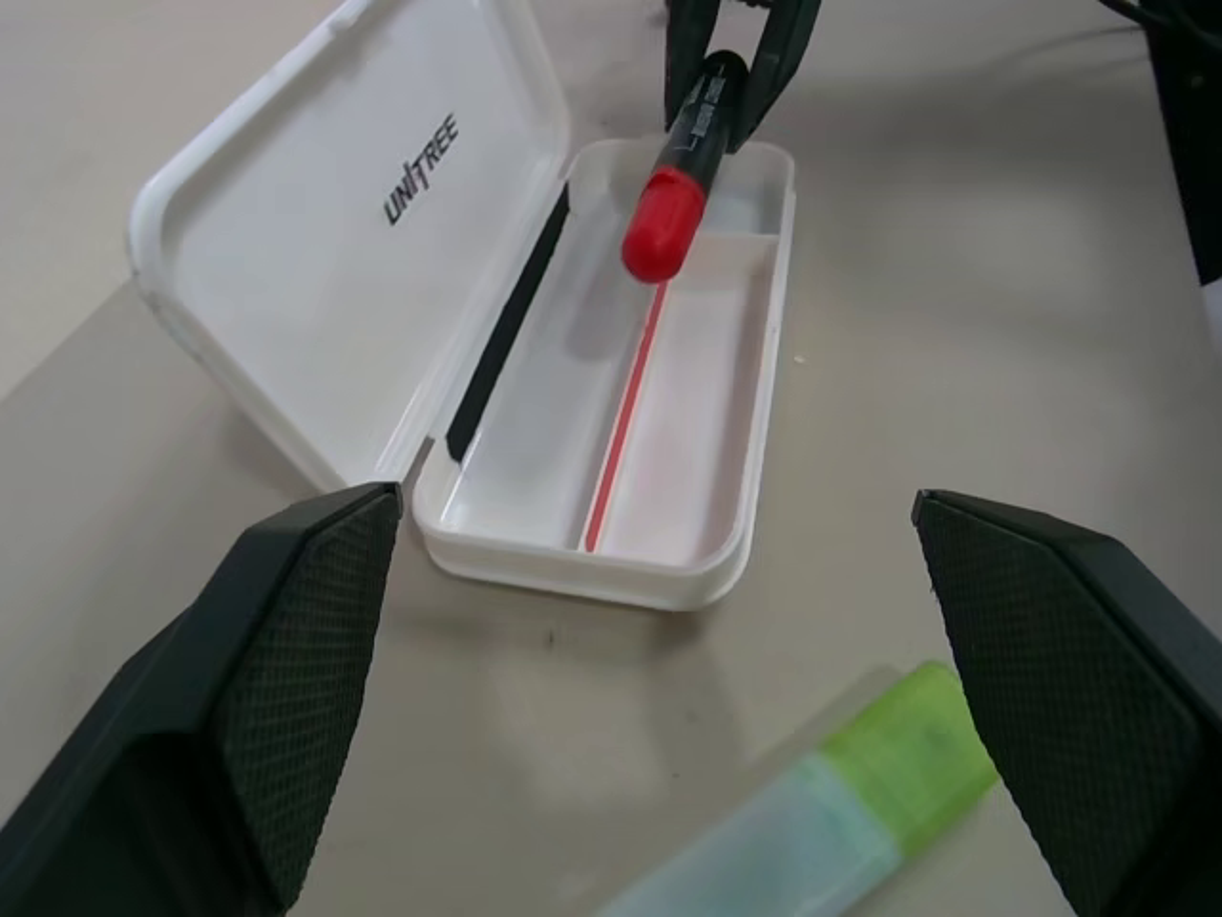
Is the bright red cap at (x=669, y=214) small enough across to fit a 40 mm opening?
A: Yes
B: No
A
